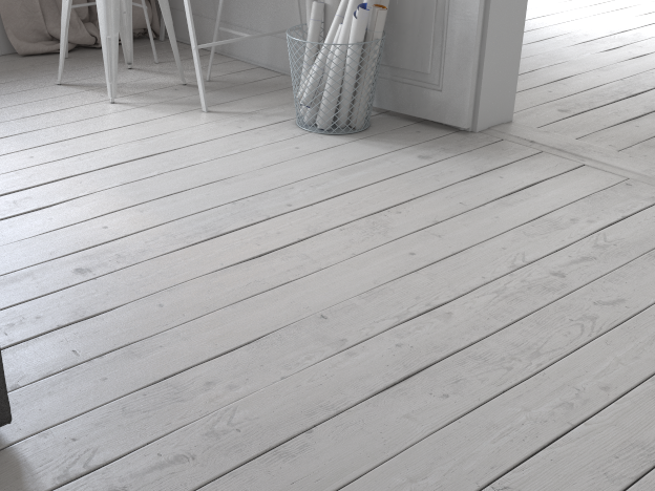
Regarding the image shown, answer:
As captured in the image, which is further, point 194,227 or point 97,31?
point 97,31

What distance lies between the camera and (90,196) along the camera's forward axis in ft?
9.70

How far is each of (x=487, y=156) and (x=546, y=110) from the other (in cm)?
66

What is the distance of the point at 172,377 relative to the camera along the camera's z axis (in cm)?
203

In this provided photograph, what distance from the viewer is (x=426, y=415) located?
6.33 ft

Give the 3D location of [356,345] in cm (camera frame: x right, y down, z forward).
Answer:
(7, 23, 217)

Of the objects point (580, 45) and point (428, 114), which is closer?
point (428, 114)

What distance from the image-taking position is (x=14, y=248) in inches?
103

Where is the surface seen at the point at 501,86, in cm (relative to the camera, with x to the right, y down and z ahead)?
(66, -60, 364)

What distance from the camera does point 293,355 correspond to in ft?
6.99

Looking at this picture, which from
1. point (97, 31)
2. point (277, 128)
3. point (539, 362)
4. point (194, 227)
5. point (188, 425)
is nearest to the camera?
point (188, 425)

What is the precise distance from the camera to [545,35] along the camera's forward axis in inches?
203

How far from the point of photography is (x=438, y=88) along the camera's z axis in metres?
3.61

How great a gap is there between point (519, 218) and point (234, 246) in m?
0.88

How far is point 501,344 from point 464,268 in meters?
0.40

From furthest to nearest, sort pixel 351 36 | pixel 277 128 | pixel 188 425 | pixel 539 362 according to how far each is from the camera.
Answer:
pixel 277 128
pixel 351 36
pixel 539 362
pixel 188 425

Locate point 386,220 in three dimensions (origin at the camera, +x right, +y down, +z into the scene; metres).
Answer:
(0.18, -0.07, 2.85)

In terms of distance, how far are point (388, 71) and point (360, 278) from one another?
146cm

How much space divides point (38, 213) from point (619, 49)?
3258mm

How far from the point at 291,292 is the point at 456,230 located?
2.07 ft

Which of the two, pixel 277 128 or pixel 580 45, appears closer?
pixel 277 128

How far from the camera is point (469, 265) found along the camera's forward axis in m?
2.58

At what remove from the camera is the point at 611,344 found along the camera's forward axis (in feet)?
7.28
